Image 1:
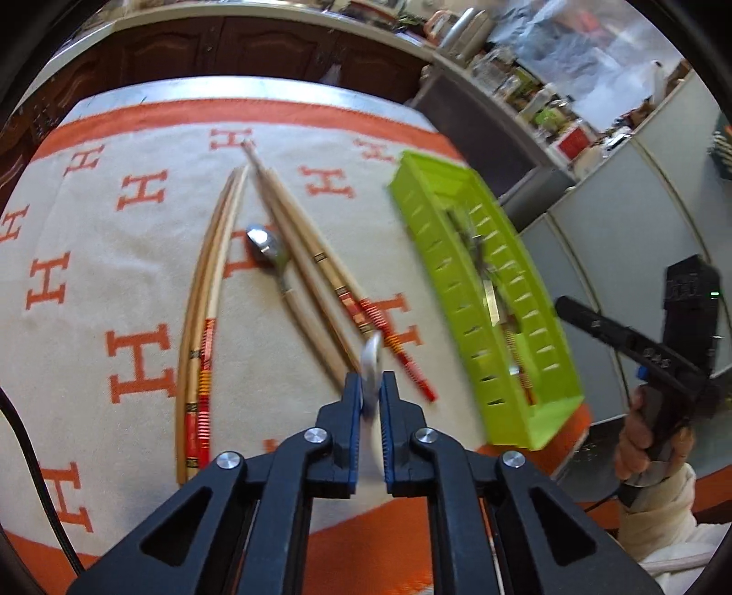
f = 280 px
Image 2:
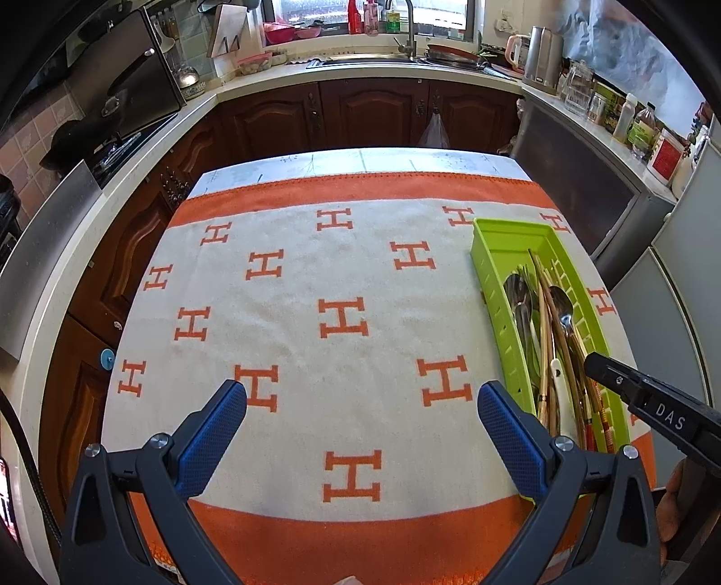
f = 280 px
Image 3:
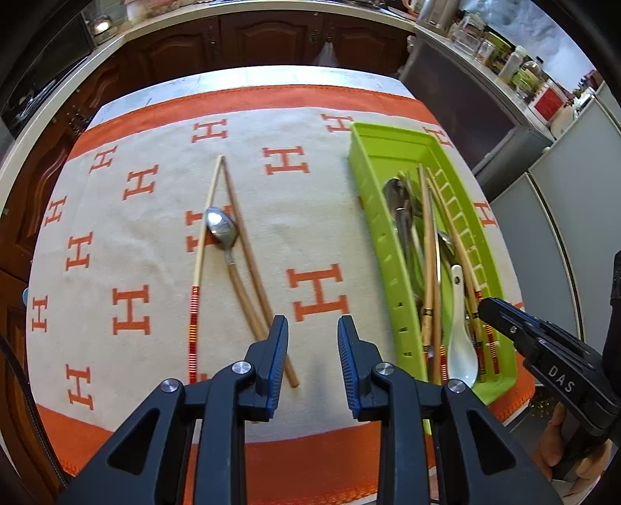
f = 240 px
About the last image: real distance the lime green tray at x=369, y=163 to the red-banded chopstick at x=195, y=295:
19.1 centimetres
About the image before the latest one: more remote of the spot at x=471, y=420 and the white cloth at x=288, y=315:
The white cloth at x=288, y=315
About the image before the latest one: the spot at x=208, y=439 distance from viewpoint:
7.6 centimetres
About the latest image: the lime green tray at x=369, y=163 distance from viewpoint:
19.9 centimetres
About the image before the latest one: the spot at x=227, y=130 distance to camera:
76.6 centimetres
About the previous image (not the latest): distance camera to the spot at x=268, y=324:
27.4 centimetres
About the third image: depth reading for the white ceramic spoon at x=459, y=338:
18.6 centimetres
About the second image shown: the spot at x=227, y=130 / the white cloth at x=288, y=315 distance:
89.6 centimetres
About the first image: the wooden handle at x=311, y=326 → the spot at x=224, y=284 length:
6.6 centimetres
